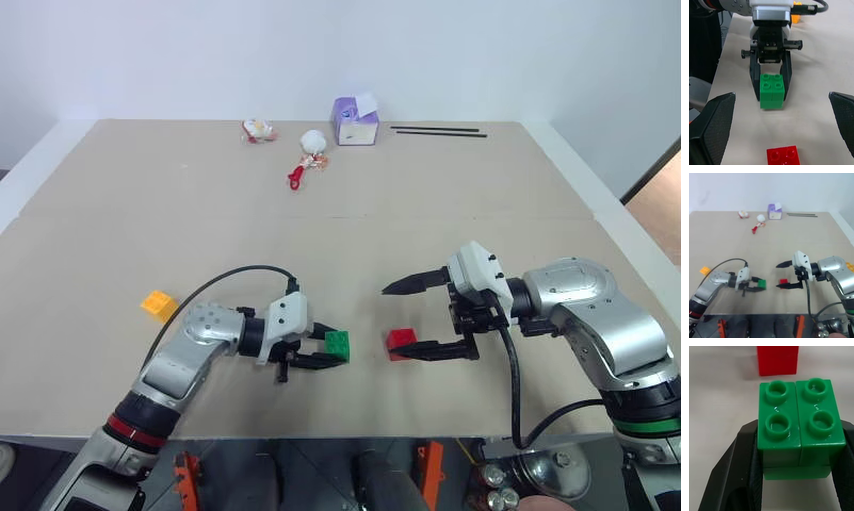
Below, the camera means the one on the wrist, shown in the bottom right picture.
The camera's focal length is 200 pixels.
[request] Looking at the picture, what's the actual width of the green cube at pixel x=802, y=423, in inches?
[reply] 1.3 in
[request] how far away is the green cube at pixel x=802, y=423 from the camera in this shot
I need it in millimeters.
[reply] 77 mm
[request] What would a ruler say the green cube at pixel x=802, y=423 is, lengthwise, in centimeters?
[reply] 4.7 cm
